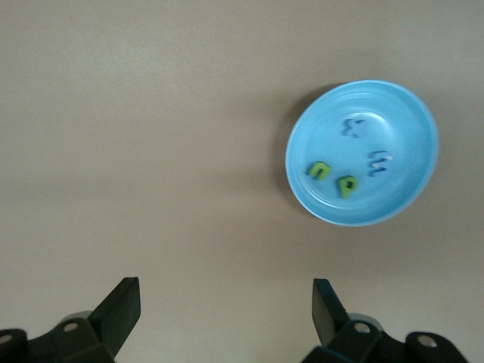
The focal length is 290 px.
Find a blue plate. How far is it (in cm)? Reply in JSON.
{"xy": [361, 153], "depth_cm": 40.8}
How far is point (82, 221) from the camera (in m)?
0.447
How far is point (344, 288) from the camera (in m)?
0.489
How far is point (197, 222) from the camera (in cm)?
44.8
